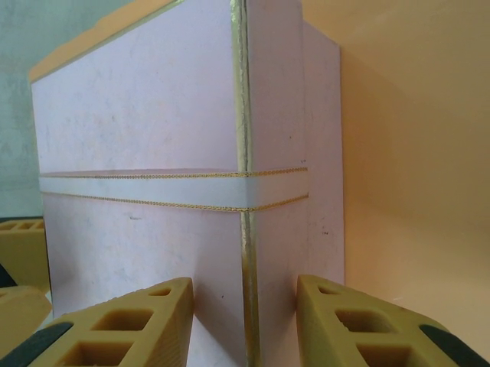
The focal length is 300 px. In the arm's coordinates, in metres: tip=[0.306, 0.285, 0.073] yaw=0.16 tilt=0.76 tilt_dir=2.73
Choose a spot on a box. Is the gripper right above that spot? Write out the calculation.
Box: pixel (138, 115)
Where the gripper would land: (245, 290)
Offset right in the image ≈ -0.036 m
Offset up in the image ≈ 0.055 m
Image right, in the arm's axes = (cos(yaw), sin(yaw)) = (cos(0.16), sin(0.16)) = (0.987, 0.159)
Image up, in the arm's axes = (-sin(yaw), cos(yaw)) = (-0.159, 0.987)
Move = offset right × image right + offset up × image up = -0.036 × (0.987, 0.159) + 0.055 × (-0.159, 0.987) = (-0.044, 0.049) m
New position = tip + move = (0.306, 0.285) + (-0.044, 0.049) = (0.262, 0.334) m
Length of the move = √((-0.044)² + 0.049²) = 0.066 m
Lined up (within 0.02 m)? 0.066 ≥ 0.02, so no
